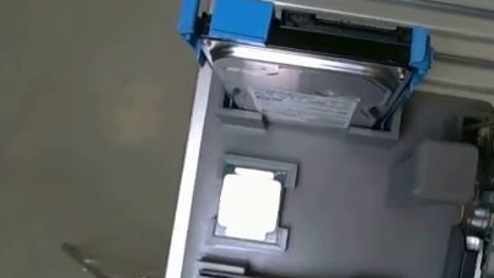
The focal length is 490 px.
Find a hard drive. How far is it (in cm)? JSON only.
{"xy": [296, 68], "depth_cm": 22.7}
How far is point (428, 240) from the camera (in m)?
0.362
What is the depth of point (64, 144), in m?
1.231
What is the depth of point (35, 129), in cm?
123.2
